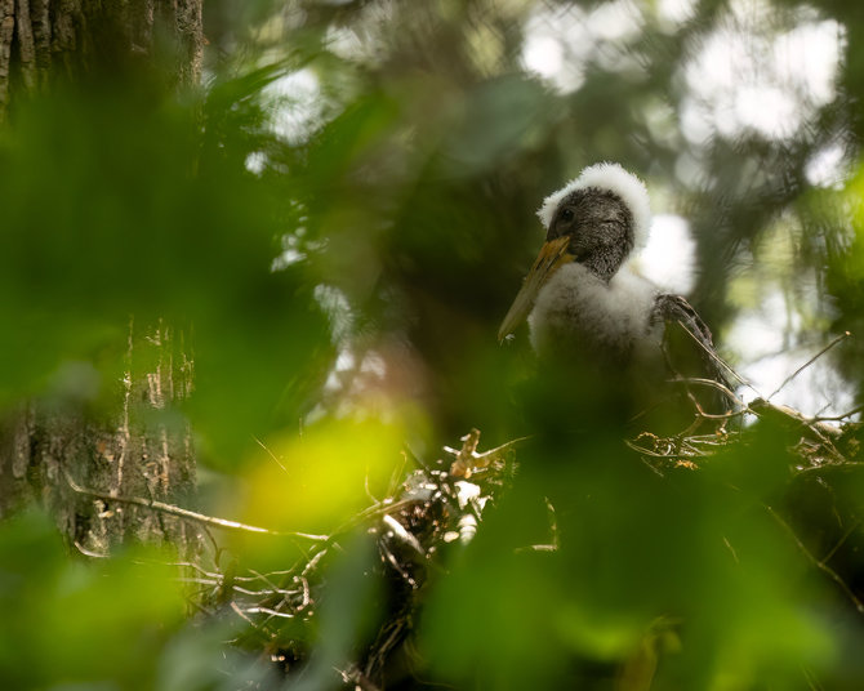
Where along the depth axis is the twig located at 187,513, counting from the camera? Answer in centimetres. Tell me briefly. The distance between the lens and the twig located at 187,513 is 177.7 cm.
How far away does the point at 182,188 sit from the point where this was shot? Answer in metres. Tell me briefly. From where the picture was taken, the point at 182,188 is about 1.338 m away.
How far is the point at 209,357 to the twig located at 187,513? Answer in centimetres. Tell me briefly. As the crow flies, the point at 209,357 to the twig located at 187,513 is 46.5 cm.
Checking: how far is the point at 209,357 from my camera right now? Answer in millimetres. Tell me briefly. In camera coordinates, the point at 209,357 has a depth of 1362 mm.
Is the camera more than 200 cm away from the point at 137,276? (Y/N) N
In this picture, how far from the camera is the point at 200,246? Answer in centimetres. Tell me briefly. The range from the camera to the point at 200,246 is 133.8 cm.
